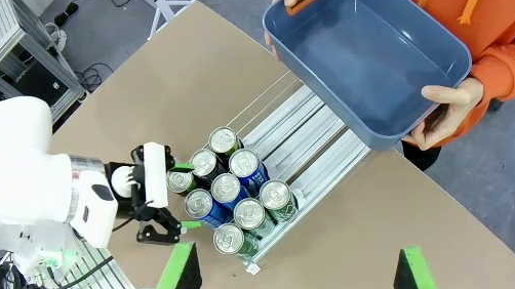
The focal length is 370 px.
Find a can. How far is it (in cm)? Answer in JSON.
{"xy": [232, 240], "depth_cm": 57.8}
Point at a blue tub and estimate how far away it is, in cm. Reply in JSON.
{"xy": [355, 39], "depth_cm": 61.1}
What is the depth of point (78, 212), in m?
0.391
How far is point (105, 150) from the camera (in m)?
0.839
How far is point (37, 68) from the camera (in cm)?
170.8
